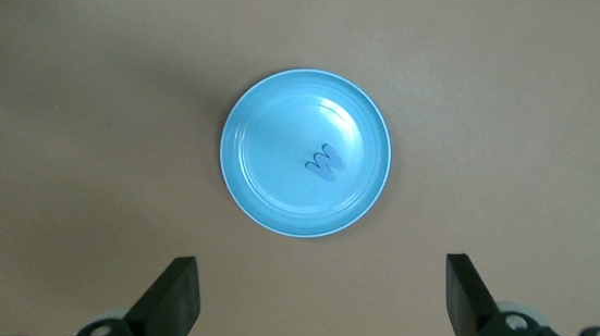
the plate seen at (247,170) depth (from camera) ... 50 cm
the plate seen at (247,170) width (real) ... 20 cm
